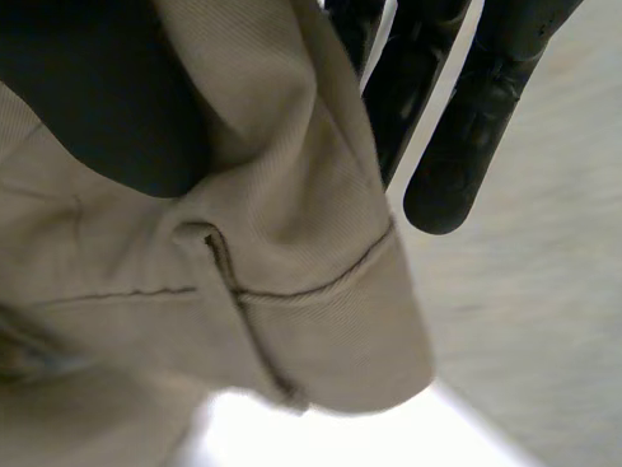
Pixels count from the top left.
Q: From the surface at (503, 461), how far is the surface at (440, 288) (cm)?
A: 21.0
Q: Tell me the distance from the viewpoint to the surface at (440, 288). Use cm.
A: 64.4
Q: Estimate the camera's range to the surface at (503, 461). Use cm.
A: 50.2
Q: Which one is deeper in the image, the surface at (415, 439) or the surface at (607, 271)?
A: surface at (607, 271)
